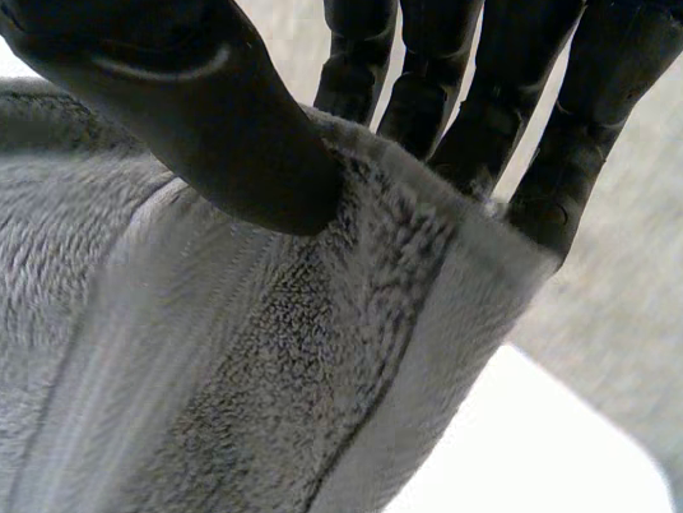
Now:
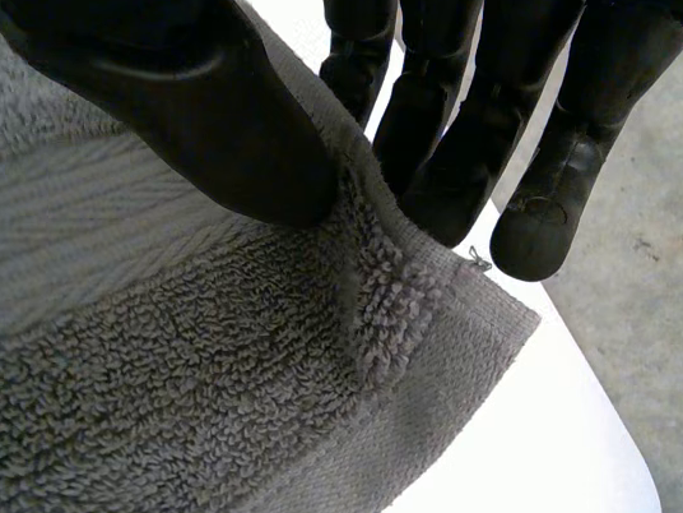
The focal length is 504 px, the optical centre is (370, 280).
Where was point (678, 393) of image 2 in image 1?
[640, 386]
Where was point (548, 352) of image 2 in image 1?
[526, 395]
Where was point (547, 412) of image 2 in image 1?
[537, 446]
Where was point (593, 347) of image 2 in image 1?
[563, 374]
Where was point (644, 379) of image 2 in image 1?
[611, 384]
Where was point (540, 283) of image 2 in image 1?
[504, 340]
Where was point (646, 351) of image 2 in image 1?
[603, 363]
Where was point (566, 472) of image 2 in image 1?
[566, 488]
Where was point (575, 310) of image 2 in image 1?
[538, 351]
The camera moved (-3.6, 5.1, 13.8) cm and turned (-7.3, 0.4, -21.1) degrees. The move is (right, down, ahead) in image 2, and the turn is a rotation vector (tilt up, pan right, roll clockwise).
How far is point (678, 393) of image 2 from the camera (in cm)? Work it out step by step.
Same point in image 1: (640, 386)
Lens distortion: small
Corrected for the turn = (640, 386) rotated by (7.3, -0.4, 21.1) degrees = (585, 407)
Disparity in x = 585 - 678 = -93 px
Pixels from centre = 585 - 370 = 215 px
Depth = (focal length * move right - pixels from centre * move ahead) / disparity = (504 * (-3.6) - 215 * 13.8) / (-93) = (-1814.4 - 2967) / (-93) = -4781.4 / (-93) = 51.4 cm
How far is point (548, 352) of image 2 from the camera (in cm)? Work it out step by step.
Same point in image 1: (526, 395)
Lens distortion: small
Corrected for the turn = (526, 395) rotated by (7.3, -0.4, 21.1) degrees = (479, 376)
Disparity in x = 479 - 548 = -69 px
Pixels from centre = 479 - 370 = 109 px
Depth = (focal length * move right - pixels from centre * move ahead) / disparity = (504 * (-3.6) - 109 * 13.8) / (-69) = (-1814.4 - 1504.2) / (-69) = -3318.6 / (-69) = 48.1 cm
